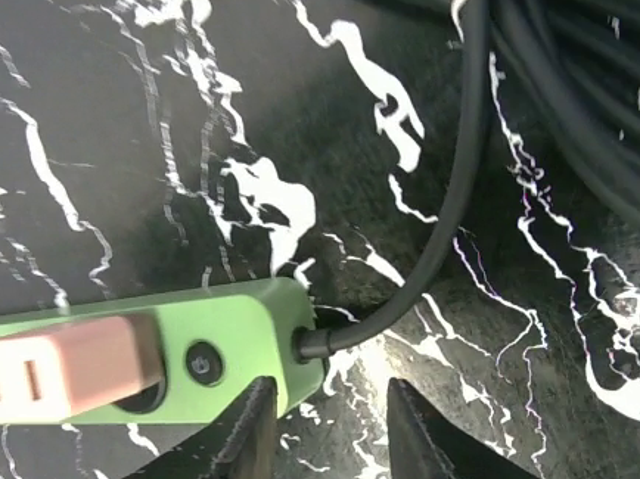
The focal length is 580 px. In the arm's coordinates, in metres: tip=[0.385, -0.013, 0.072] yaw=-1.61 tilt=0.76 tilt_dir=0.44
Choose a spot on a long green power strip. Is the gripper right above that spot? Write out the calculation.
Long green power strip: pixel (249, 319)
Spot straight below the gripper: (400, 338)
Error right in the picture ≈ -0.041 m
Error up in the picture ≈ 0.009 m
Picture right, in the arm's axes = (cos(yaw), sin(yaw)) = (cos(-1.61), sin(-1.61)) = (-0.039, -0.999)
Picture up, in the arm's axes = (-sin(yaw), cos(yaw)) = (0.999, -0.039)
Move = error right · picture right + error up · picture up = -0.041 · (-0.039, -0.999) + 0.009 · (0.999, -0.039) = (0.011, 0.041) m
Goal = tip + move = (0.385, -0.013) + (0.011, 0.041) = (0.396, 0.028) m
Length of the move = √(0.011² + 0.041²) = 0.042 m
Lined up (within 0.02 m)? 0.042 ≥ 0.02, so no
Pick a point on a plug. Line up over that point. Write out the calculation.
Plug: pixel (59, 370)
Spot straight below the gripper: (400, 338)
Error right in the picture ≈ -0.077 m
Error up in the picture ≈ 0.001 m
Picture right, in the arm's axes = (cos(yaw), sin(yaw)) = (cos(-1.61), sin(-1.61)) = (-0.039, -0.999)
Picture up, in the arm's axes = (-sin(yaw), cos(yaw)) = (0.999, -0.039)
Move = error right · picture right + error up · picture up = -0.077 · (-0.039, -0.999) + 0.001 · (0.999, -0.039) = (0.004, 0.077) m
Goal = tip + move = (0.385, -0.013) + (0.004, 0.077) = (0.389, 0.064) m
Length of the move = √(0.004² + 0.077²) = 0.077 m
Already lined up (within 0.02 m)? 0.077 ≥ 0.02, so no
